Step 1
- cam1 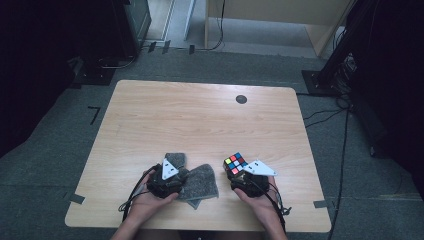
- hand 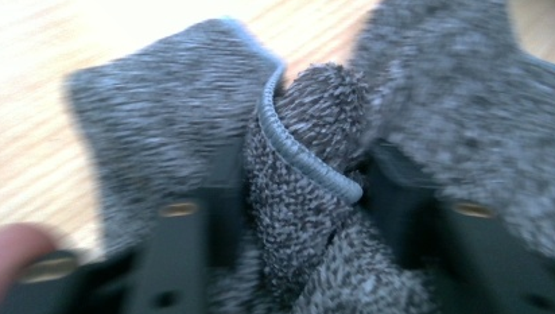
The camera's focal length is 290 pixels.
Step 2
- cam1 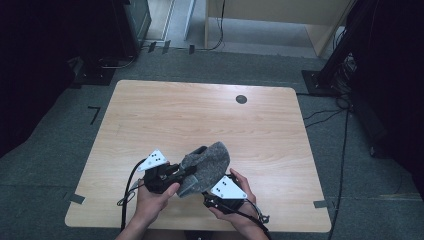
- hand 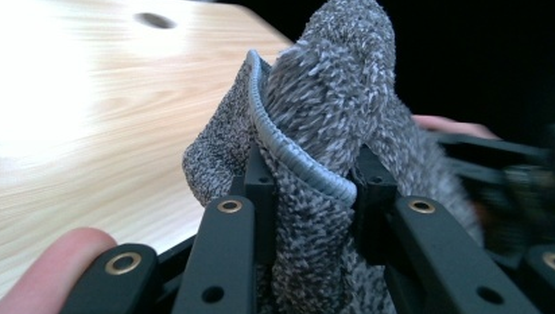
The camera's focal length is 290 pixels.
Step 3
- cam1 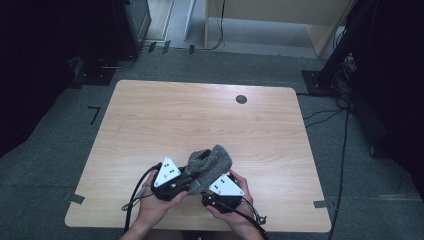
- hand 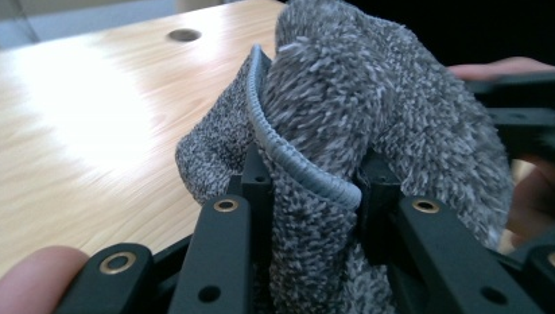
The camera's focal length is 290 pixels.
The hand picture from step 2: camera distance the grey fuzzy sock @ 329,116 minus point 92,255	2.6 cm
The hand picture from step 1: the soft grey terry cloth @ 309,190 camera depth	7.4 cm
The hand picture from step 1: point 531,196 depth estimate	8.9 cm
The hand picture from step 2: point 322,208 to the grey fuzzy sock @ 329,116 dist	2.7 cm
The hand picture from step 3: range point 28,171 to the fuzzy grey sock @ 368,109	27.5 cm
